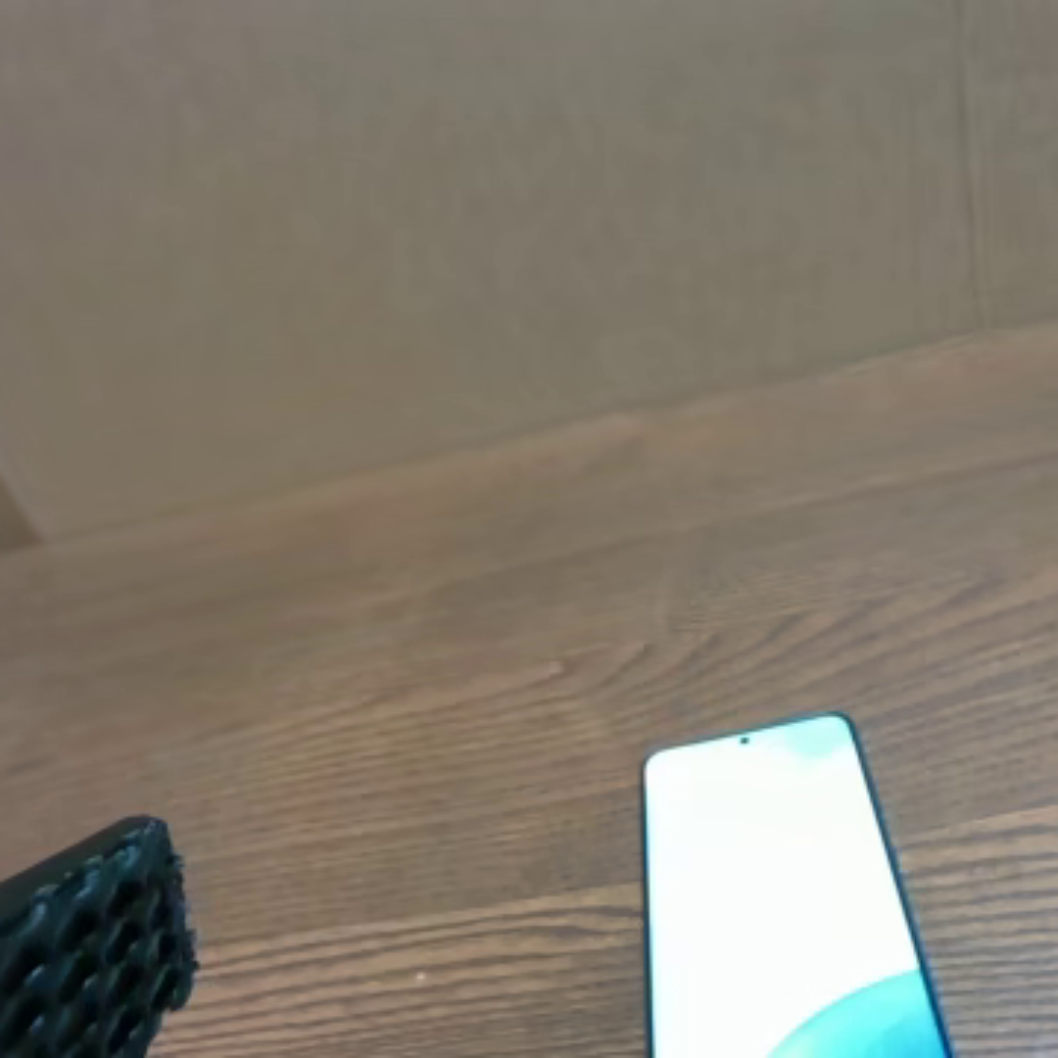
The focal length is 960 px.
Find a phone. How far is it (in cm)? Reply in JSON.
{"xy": [792, 974], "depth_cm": 25.2}
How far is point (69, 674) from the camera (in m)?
0.507
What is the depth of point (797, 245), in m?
0.575
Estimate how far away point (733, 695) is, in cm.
36.5
